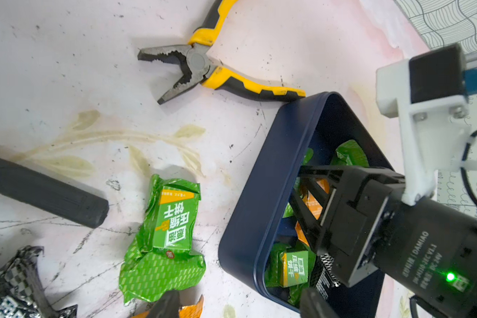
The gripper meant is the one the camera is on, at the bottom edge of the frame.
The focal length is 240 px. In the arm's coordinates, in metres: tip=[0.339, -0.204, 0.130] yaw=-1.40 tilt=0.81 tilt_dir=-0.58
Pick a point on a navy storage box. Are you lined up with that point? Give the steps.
Navy storage box: at (305, 124)
Where the gripper would land, going straight down: (164, 254)
Gap right in the picture ≈ 0.111 m
Gap up in the picture ≈ 0.097 m
Picture right, in the arm's axes = (cos(yaw), sin(yaw)) = (cos(-1.40), sin(-1.40)) = (0.170, -0.985)
Picture up, in the arm's axes = (-sin(yaw), cos(yaw)) = (0.985, 0.170)
Move = gap right × picture right + gap up × picture up = 0.111 × (0.170, -0.985) + 0.097 × (0.985, 0.170) = (0.114, -0.093) m
Target = tip + move = (0.339, -0.204) + (0.114, -0.093) = (0.453, -0.297) m
Length of the move = √(0.114² + (-0.093)²) = 0.147 m
Lined up (within 0.02 m)? 0.147 ≥ 0.02, so no
